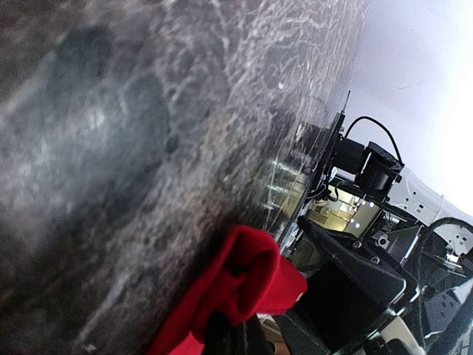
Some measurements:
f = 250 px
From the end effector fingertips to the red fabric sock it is 0.025 metres.
